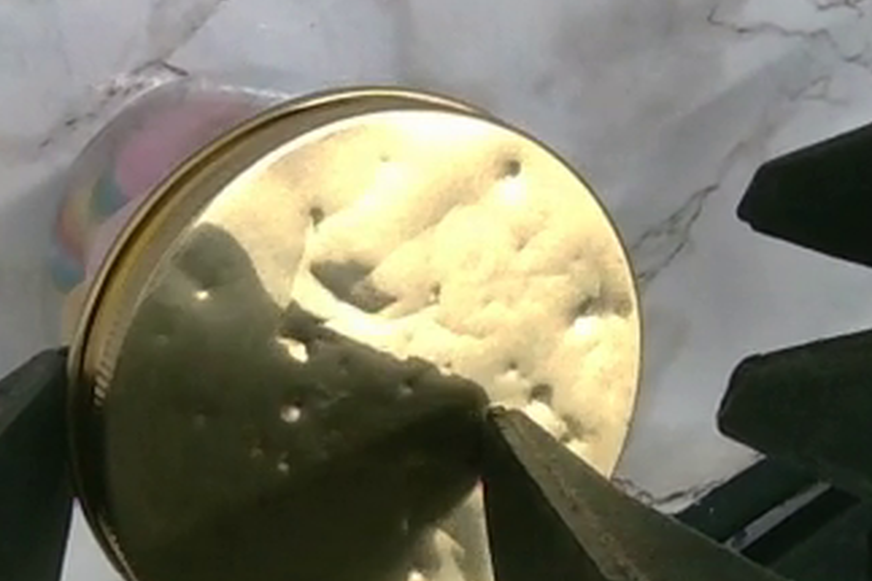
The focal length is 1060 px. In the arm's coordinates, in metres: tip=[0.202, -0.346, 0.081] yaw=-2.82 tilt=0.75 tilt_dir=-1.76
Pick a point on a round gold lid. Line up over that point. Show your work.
Round gold lid: pixel (379, 266)
Spot straight below the gripper: (283, 438)
Offset right in the image ≈ 0.010 m
Offset up in the image ≈ 0.026 m
Image right, in the arm's axes = (cos(yaw), sin(yaw)) = (cos(-2.82), sin(-2.82)) = (-0.949, -0.316)
Image up, in the arm's axes = (-sin(yaw), cos(yaw)) = (0.316, -0.949)
Move = offset right × image right + offset up × image up = 0.010 × (-0.949, -0.316) + 0.026 × (0.316, -0.949) = (-0.001, -0.028) m
New position = tip + move = (0.202, -0.346) + (-0.001, -0.028) = (0.201, -0.374) m
Length of the move = √((-0.001)² + (-0.028)²) = 0.028 m
Already lined up (within 0.02 m)? 0.028 ≥ 0.02, so no
